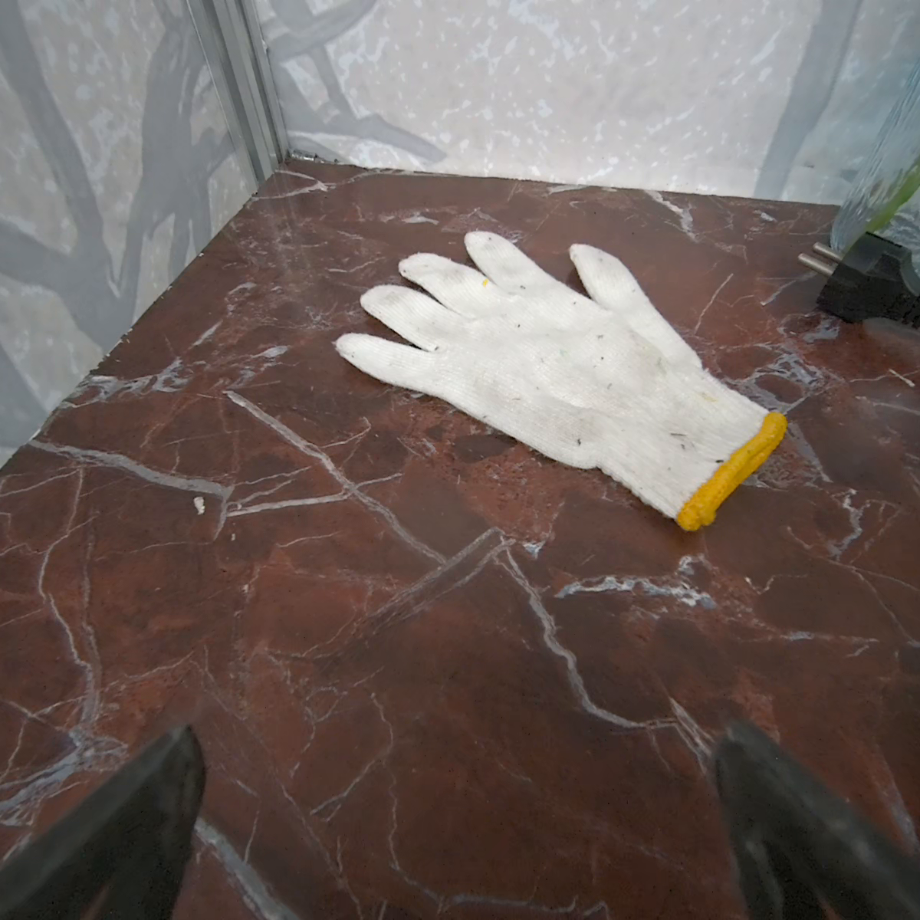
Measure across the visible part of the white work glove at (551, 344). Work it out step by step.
True span ≈ 20.8 cm
Opposite edges: (399, 270), (770, 451)
Apparent span = √((770 - 399)² + (451 - 270)²) = 413 px
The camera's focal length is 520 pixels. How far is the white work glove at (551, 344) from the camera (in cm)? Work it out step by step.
Depth = focal length × true span / apparent span = 520 × 20.8 / 413 = 26.2 cm
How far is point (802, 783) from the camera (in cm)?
7.4
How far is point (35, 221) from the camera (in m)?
0.273
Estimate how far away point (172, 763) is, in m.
0.086
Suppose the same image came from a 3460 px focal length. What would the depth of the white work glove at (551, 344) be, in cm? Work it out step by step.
Depth = focal length × true span / apparent span = 3460 × 20.8 / 413 = 174.3 cm
